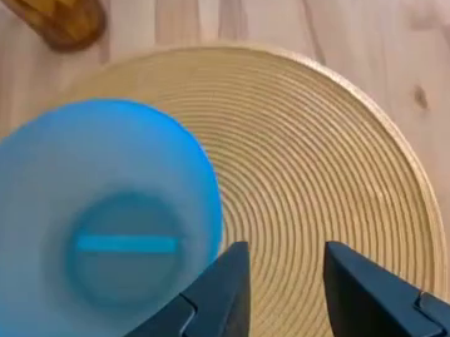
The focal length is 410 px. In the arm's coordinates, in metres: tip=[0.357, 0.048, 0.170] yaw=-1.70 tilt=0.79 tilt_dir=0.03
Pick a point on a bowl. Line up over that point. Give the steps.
Bowl: pixel (83, 222)
Going straight down, the gripper lands at: (314, 329)
Error right in the image ≈ -0.169 m
Error up in the image ≈ 0.077 m
Image right, in the arm's axes = (cos(yaw), sin(yaw)) = (cos(-1.70), sin(-1.70)) = (-0.129, -0.992)
Image up, in the arm's axes = (-sin(yaw), cos(yaw)) = (0.992, -0.129)
Move = error right · image right + error up · image up = -0.169 · (-0.129, -0.992) + 0.077 · (0.992, -0.129) = (0.098, 0.158) m
Target = tip + move = (0.357, 0.048) + (0.098, 0.158) = (0.455, 0.206) m
Length of the move = √(0.098² + 0.158²) = 0.186 m
Lined up to begin with (within 0.02 m)? 0.186 ≥ 0.02, so no
